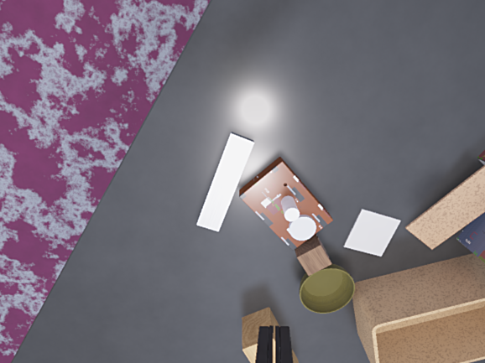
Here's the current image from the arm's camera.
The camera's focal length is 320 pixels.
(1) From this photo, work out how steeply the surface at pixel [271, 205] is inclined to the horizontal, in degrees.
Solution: 0
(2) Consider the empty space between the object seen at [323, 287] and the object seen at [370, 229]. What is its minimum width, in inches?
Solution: 1.3
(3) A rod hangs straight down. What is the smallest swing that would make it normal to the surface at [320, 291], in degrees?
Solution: 0
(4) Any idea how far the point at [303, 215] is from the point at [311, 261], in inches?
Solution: 2.9
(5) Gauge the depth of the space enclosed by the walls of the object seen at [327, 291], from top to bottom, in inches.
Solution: 1.1
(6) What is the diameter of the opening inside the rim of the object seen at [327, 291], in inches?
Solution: 3.4
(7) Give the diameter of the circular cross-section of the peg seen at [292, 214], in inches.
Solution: 0.8
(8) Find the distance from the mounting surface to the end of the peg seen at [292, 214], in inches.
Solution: 1.6
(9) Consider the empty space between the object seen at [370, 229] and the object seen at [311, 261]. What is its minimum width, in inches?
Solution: 1.2
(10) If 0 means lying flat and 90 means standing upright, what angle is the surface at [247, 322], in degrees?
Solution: 90
